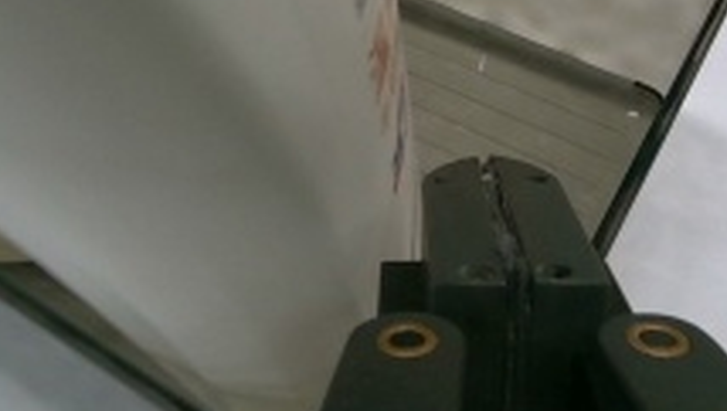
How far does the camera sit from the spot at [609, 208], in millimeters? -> Approximately 201 mm.
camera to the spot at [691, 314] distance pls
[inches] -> The depth is 7.5 in.
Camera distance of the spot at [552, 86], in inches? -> Around 8.9 in.
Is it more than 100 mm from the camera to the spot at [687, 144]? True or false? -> true
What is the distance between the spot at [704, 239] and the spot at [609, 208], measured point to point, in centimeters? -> Best guess: 2.8 cm.
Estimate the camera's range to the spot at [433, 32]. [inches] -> That's 9.5 in.
